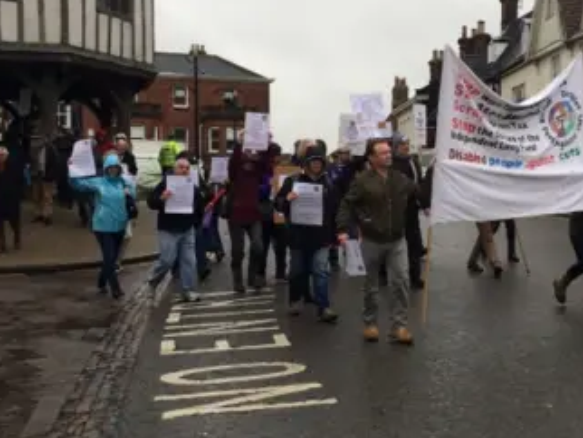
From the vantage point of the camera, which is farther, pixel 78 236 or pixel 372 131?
pixel 78 236

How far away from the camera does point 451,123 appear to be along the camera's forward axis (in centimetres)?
1036

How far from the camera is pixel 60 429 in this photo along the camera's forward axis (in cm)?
655

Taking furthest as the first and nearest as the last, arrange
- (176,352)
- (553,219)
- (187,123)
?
(187,123)
(553,219)
(176,352)

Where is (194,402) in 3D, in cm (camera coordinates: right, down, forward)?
(-65, 124, 707)

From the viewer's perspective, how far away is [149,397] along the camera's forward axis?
24.0 feet

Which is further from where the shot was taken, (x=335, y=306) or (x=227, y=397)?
(x=335, y=306)

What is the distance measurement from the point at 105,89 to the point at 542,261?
1384 centimetres

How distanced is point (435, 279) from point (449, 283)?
1.51ft

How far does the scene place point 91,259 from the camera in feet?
53.5

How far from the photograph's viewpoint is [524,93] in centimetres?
4467

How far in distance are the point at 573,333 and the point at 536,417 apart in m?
2.91

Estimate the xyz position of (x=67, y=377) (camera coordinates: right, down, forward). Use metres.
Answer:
(-1.72, 1.23, 8.17)

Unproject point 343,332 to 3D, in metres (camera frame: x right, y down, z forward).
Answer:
(0.48, 1.05, 9.54)

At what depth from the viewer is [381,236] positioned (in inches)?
348

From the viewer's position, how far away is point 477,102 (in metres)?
10.5

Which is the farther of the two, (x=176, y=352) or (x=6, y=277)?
(x=6, y=277)

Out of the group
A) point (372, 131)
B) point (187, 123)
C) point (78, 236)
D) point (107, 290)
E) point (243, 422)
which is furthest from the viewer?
point (187, 123)

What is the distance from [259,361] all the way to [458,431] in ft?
8.89

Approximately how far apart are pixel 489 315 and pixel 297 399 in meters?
3.67

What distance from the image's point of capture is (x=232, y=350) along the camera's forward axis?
891 cm

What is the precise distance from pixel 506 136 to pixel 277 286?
3.88 m

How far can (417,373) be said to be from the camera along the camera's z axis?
298 inches
